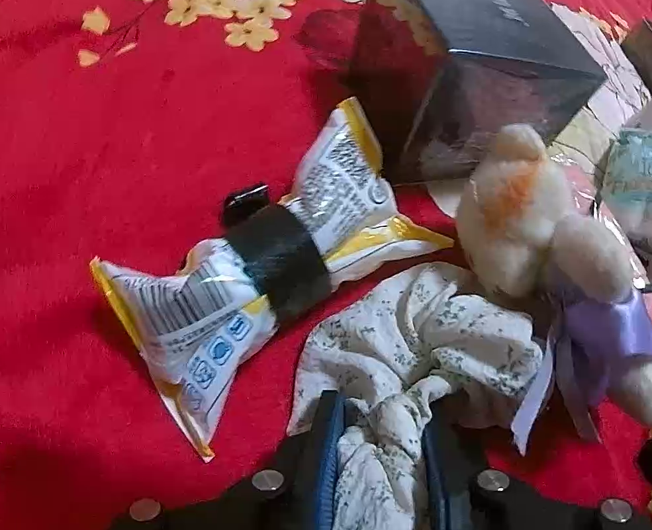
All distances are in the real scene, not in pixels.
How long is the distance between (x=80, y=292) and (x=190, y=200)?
49 mm

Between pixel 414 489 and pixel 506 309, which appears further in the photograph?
pixel 506 309

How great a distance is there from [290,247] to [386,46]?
0.088 meters

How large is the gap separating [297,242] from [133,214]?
62mm

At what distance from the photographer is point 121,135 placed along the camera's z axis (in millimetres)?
137

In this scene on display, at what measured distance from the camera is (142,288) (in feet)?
0.319

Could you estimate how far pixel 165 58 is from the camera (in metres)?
0.154

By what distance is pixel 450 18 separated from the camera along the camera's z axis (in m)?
0.108

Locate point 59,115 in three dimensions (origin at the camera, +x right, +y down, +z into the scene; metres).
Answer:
(-0.114, -0.064, 0.136)

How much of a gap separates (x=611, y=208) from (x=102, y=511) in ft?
0.756

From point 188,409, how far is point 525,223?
0.109m

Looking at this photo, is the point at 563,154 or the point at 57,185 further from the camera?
the point at 563,154

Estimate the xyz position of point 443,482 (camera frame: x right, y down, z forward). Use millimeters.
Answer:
(23, 45, 73)

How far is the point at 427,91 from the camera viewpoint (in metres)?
0.116

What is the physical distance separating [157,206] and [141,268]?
0.023 metres

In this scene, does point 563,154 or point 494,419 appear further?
point 563,154

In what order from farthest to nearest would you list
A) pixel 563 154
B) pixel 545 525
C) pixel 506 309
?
1. pixel 563 154
2. pixel 506 309
3. pixel 545 525

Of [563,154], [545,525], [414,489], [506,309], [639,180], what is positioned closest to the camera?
[545,525]

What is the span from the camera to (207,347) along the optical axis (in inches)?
4.09

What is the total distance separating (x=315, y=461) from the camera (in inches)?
3.30

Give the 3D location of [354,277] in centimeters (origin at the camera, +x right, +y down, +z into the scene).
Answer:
(0.9, 0.4, 12.8)

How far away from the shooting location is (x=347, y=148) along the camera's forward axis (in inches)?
4.77

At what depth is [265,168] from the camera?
14.4 cm
